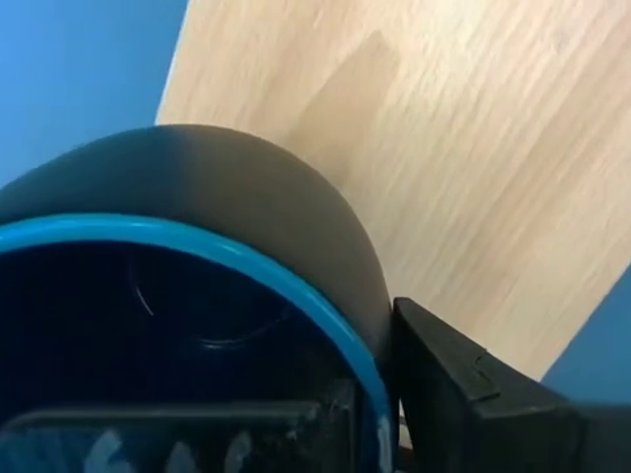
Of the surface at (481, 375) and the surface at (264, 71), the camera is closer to the surface at (481, 375).
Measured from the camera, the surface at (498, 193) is 16 centimetres away.
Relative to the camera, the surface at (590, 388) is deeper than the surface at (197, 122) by 9 centimetres.
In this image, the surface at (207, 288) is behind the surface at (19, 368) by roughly 4 centimetres.
